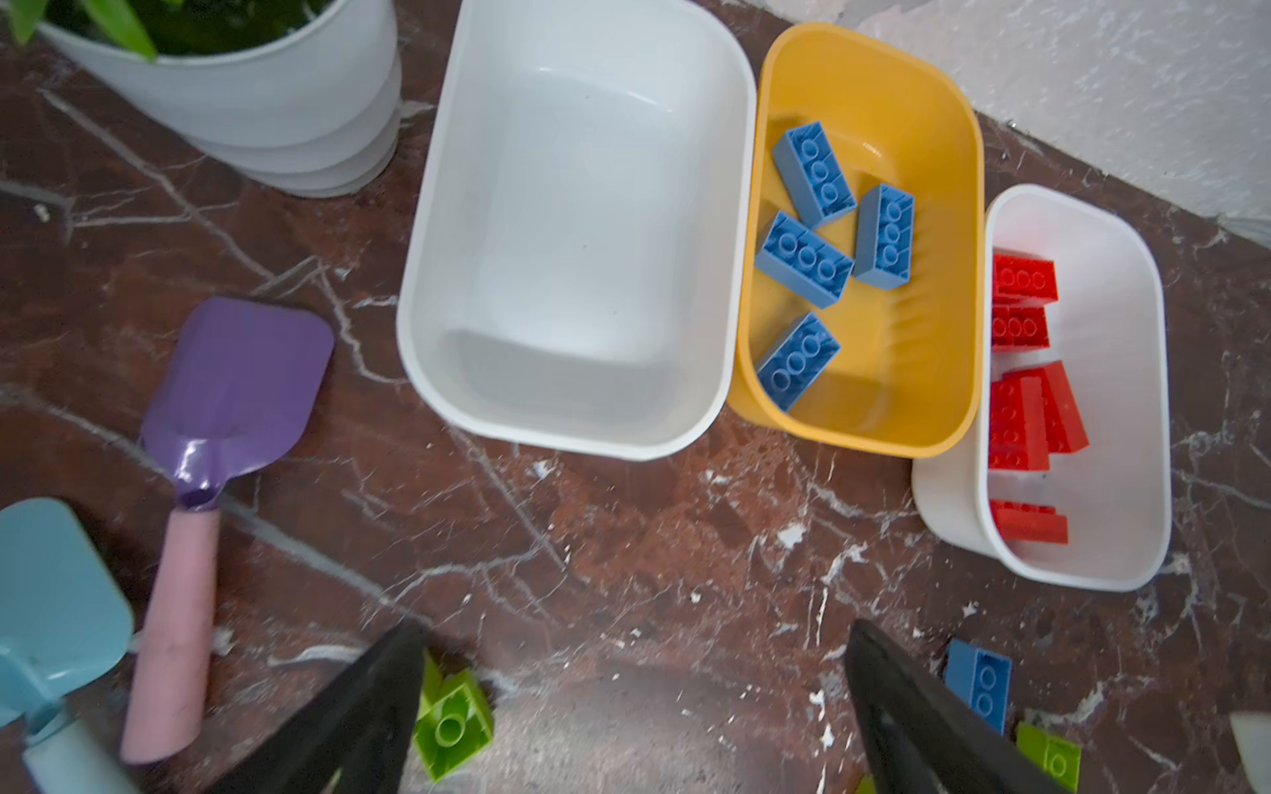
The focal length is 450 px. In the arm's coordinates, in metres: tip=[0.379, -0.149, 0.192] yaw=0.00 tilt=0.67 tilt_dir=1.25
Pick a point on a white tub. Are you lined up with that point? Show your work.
White tub: at (566, 315)
Going straight down, the gripper lands at: (555, 538)
Gap right in the picture ≈ 0.003 m
Gap up in the picture ≈ 0.127 m
Picture right, in the arm's axes = (cos(yaw), sin(yaw)) = (cos(0.00), sin(0.00)) = (1.000, 0.000)
Picture up, in the arm's axes = (-sin(yaw), cos(yaw)) = (0.000, 1.000)
Move = gap right × picture right + gap up × picture up = 0.003 × (1.000, 0.000) + 0.127 × (0.000, 1.000) = (0.003, 0.127) m
New position = tip + move = (0.379, -0.149) + (0.003, 0.127) = (0.382, -0.022) m
Length of the move = √(0.003² + 0.127²) = 0.127 m
Lined up (within 0.02 m)? 0.127 ≥ 0.02, so no
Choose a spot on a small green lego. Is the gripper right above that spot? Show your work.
Small green lego: at (457, 720)
Going straight down, the gripper lands at: (555, 538)
Gap right in the picture ≈ -0.049 m
Gap up in the picture ≈ -0.080 m
Picture right, in the arm's axes = (cos(yaw), sin(yaw)) = (cos(0.00), sin(0.00)) = (1.000, 0.000)
Picture up, in the arm's axes = (-sin(yaw), cos(yaw)) = (0.000, 1.000)
Move = gap right × picture right + gap up × picture up = -0.049 × (1.000, 0.000) + (-0.080) × (0.000, 1.000) = (-0.049, -0.080) m
New position = tip + move = (0.379, -0.149) + (-0.049, -0.080) = (0.330, -0.229) m
Length of the move = √((-0.049)² + (-0.080)²) = 0.094 m
Lined up (within 0.02 m)? 0.094 ≥ 0.02, so no
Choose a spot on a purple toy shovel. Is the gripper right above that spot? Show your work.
Purple toy shovel: at (232, 406)
Going straight down, the gripper lands at: (555, 538)
Gap right in the picture ≈ -0.159 m
Gap up in the picture ≈ 0.066 m
Picture right, in the arm's axes = (cos(yaw), sin(yaw)) = (cos(0.00), sin(0.00)) = (1.000, 0.000)
Picture up, in the arm's axes = (-sin(yaw), cos(yaw)) = (0.000, 1.000)
Move = gap right × picture right + gap up × picture up = -0.159 × (1.000, 0.000) + 0.066 × (0.000, 1.000) = (-0.159, 0.066) m
New position = tip + move = (0.379, -0.149) + (-0.159, 0.066) = (0.220, -0.083) m
Length of the move = √((-0.159)² + 0.066²) = 0.172 m
Lined up (within 0.02 m)? 0.172 ≥ 0.02, so no
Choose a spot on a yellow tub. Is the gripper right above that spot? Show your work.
Yellow tub: at (894, 401)
Going straight down, the gripper lands at: (555, 538)
Gap right in the picture ≈ 0.236 m
Gap up in the picture ≈ 0.083 m
Picture right, in the arm's axes = (cos(yaw), sin(yaw)) = (cos(0.00), sin(0.00)) = (1.000, 0.000)
Picture up, in the arm's axes = (-sin(yaw), cos(yaw)) = (0.000, 1.000)
Move = gap right × picture right + gap up × picture up = 0.236 × (1.000, 0.000) + 0.083 × (0.000, 1.000) = (0.236, 0.083) m
New position = tip + move = (0.379, -0.149) + (0.236, 0.083) = (0.615, -0.066) m
Length of the move = √(0.236² + 0.083²) = 0.250 m
Lined up (within 0.02 m)? 0.250 ≥ 0.02, so no
